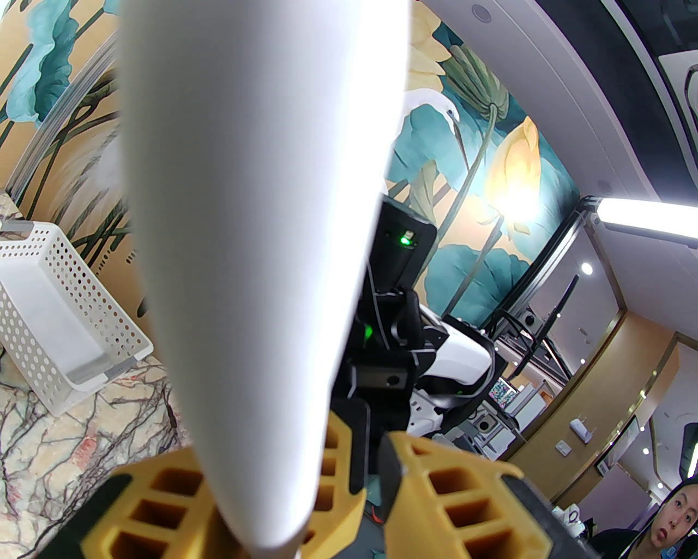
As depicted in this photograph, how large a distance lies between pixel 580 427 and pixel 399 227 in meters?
3.595

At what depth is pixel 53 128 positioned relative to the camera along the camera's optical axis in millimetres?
572

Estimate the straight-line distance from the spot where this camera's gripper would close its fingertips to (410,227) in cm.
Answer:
15.0

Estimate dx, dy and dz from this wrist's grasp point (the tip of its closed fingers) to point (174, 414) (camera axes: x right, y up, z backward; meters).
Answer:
(-0.235, -0.200, -0.451)

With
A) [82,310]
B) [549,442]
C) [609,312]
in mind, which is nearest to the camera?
[82,310]

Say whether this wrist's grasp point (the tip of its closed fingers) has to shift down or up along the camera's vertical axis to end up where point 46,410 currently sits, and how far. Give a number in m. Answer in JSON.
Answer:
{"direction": "down", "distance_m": 0.131}

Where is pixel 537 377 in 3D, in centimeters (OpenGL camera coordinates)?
(291.7, -143.8, -396.4)

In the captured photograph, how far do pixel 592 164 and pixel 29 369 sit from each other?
282.0 centimetres

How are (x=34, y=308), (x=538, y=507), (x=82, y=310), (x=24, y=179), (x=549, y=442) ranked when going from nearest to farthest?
(x=538, y=507) → (x=34, y=308) → (x=82, y=310) → (x=24, y=179) → (x=549, y=442)

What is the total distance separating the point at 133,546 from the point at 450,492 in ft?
0.233

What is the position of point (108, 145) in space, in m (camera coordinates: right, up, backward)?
(-0.423, 0.248, -0.614)

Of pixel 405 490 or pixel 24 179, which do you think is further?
pixel 24 179

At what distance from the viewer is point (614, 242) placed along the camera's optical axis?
223.1 centimetres

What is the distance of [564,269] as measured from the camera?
3102 mm

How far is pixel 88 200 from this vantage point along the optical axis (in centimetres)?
63.0

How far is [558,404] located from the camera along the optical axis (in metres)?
2.894

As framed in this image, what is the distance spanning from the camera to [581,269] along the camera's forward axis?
297.5 cm

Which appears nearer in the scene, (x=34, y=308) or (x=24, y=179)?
(x=34, y=308)

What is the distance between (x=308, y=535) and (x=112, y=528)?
72 millimetres

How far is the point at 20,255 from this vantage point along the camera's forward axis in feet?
1.468

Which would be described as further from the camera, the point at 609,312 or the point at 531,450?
the point at 609,312

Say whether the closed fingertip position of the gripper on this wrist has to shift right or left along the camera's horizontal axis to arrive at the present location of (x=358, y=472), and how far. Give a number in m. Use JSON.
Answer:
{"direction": "right", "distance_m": 0.019}

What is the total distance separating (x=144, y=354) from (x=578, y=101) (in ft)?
7.711

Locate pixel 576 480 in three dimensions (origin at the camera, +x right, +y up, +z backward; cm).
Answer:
(244.6, -200.0, -222.5)

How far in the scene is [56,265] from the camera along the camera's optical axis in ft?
1.677

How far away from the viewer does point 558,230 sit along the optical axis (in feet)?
2.401

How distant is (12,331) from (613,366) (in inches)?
162.53
